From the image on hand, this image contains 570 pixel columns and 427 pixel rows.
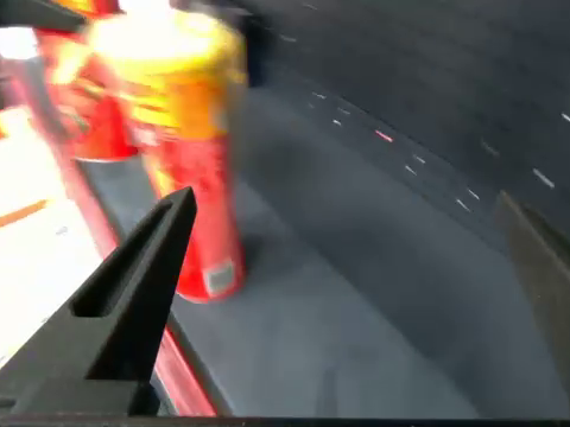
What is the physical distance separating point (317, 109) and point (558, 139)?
29.9 cm

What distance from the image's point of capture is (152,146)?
26.3cm

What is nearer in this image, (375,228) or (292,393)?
(292,393)

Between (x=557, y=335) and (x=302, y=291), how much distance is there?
0.891ft

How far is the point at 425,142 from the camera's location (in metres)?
0.387

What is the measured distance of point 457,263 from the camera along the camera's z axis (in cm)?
37.1

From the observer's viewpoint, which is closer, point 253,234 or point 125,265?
point 125,265

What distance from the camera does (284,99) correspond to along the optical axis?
1.854 feet

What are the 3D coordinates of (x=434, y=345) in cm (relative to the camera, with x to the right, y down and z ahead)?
(12.4, 11.0, 31.3)

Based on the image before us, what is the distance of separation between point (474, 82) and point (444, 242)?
0.159 meters

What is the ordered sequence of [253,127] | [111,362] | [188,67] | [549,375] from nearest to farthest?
[111,362] → [188,67] → [549,375] → [253,127]

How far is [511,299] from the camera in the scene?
0.341 metres

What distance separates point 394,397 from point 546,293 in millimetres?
225

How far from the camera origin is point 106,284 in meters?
0.090

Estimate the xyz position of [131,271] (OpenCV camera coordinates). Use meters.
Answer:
(-0.036, 0.014, 0.096)

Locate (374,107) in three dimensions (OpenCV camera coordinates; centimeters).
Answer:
(10.0, -11.9, 42.6)

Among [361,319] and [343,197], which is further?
[343,197]

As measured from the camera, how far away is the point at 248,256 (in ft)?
1.243

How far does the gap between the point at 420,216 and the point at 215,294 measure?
230mm

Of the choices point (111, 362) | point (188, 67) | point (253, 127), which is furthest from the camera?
point (253, 127)

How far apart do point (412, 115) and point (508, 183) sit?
4.54 inches

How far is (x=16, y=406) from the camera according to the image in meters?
0.064

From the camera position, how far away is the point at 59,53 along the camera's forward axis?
34.8cm
